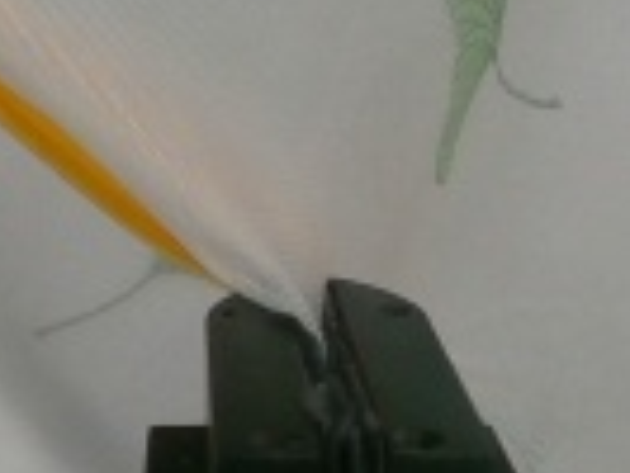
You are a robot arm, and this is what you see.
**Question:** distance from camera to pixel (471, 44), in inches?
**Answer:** 9.6in

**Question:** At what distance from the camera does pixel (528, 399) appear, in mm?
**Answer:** 210mm

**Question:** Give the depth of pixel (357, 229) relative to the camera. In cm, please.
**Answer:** 22.2cm

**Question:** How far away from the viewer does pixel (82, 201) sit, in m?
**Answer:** 0.230m

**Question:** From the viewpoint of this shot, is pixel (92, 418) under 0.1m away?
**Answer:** no

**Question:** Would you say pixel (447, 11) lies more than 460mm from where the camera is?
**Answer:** no

